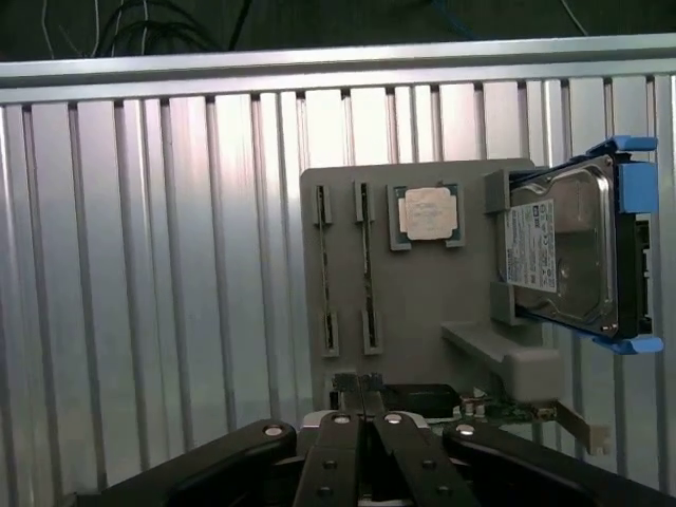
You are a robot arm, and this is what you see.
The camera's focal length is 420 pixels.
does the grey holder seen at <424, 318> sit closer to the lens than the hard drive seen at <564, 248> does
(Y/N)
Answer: N
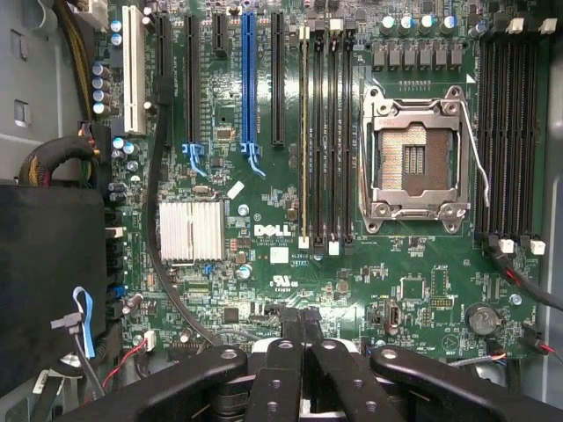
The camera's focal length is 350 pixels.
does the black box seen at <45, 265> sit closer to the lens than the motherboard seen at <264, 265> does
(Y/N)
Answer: Y
